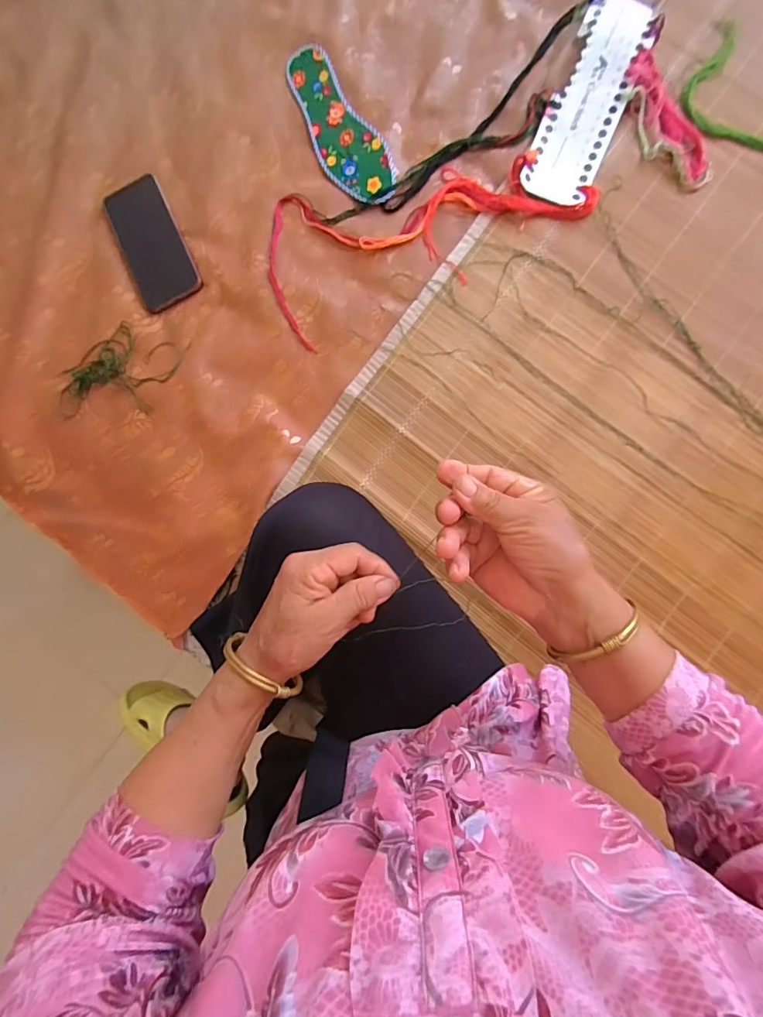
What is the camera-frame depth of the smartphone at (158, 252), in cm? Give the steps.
Edge pixels: (122, 187), (177, 304)
Actual size parallel to the image plane ≈ 15.9 cm
Apparent size = √((177 − 122)² + (304 − 187)²) = 129 px
Focal length ≈ 470 px
Distance from the camera = focal length × actual size / apparent size = 470 × 15.9 / 129 = 57.9 cm
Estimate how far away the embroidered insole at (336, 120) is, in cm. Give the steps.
Edge pixels: (290, 58), (383, 201)
Actual size parallel to the image plane ≈ 20.6 cm
Apparent size = √((383 − 290)² + (201 − 58)²) = 171 px
Distance from the camera = focal length × actual size / apparent size = 470 × 20.6 / 171 = 56.6 cm
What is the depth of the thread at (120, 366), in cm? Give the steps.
Edge pixels: (64, 371), (177, 371)
Actual size parallel to the image plane ≈ 13.9 cm
Apparent size = 177 − 64 = 113 px
Distance from the camera = focal length × actual size / apparent size = 470 × 13.9 / 113 = 57.8 cm
